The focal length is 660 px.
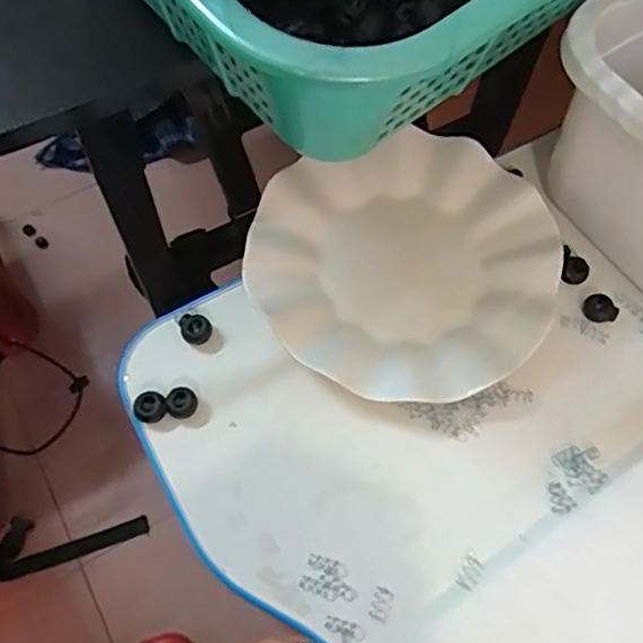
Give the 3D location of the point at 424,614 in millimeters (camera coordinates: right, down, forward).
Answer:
(53, 150, 340)

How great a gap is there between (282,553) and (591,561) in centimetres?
16.0

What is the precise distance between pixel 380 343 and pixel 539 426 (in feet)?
0.338

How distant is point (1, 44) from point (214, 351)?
0.676 feet

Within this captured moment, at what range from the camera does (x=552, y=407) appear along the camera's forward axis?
38.9cm

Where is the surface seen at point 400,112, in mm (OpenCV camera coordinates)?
(36, -95, 303)

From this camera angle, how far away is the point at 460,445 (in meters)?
0.378

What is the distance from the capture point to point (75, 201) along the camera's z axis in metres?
1.252

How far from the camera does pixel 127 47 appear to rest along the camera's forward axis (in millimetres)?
358

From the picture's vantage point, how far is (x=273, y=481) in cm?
36.4

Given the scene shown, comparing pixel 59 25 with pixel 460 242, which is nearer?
pixel 59 25

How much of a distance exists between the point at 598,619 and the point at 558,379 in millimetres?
131

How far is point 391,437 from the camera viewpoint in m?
0.377

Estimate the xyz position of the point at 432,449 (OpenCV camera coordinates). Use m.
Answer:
(0.063, 0.072, 0.377)

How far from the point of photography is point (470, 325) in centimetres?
40.0

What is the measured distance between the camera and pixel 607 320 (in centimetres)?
41.1

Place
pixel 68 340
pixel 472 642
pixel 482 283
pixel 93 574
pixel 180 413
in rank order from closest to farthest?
pixel 472 642 < pixel 180 413 < pixel 482 283 < pixel 93 574 < pixel 68 340

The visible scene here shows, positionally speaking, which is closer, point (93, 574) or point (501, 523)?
point (501, 523)

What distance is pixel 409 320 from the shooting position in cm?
40.6

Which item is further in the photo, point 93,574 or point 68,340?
point 68,340

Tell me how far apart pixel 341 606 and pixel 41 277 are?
104.4 cm

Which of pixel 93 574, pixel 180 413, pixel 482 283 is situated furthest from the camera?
pixel 93 574

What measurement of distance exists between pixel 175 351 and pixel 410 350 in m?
0.140
